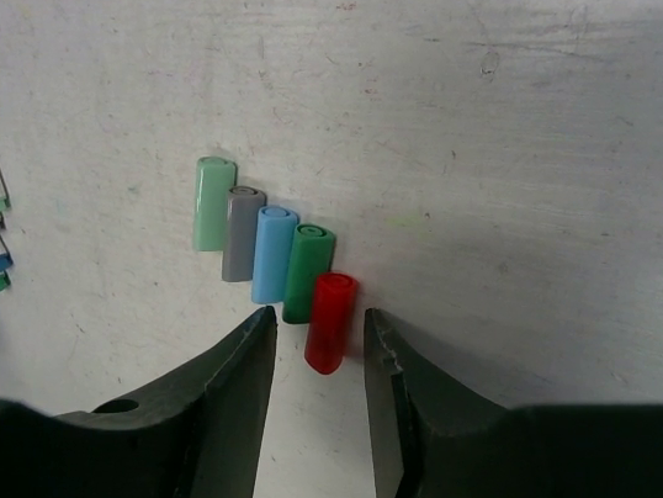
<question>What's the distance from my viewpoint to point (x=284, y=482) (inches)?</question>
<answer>I'd estimate 7.7 in.</answer>
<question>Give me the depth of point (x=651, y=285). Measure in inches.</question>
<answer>Somewhere near 4.2 in.</answer>
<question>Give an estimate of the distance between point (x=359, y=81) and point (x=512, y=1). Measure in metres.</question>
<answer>Roughly 0.041 m in a straight line.</answer>
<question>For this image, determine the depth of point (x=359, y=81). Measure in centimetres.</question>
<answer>13.0 cm, roughly.</answer>
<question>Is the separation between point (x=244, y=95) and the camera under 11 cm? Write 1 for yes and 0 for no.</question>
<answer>0</answer>
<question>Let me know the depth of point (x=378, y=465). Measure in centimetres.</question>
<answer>It's roughly 10.4 cm from the lens.</answer>
